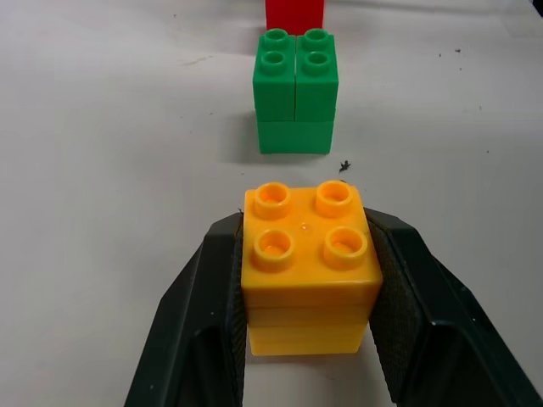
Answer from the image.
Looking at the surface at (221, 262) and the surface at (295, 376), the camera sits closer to the surface at (221, 262).
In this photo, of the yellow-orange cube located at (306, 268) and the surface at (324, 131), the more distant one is the surface at (324, 131).
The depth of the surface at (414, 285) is 0.061 meters.
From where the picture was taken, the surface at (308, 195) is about 0.091 meters away.
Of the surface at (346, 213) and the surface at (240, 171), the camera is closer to the surface at (346, 213).
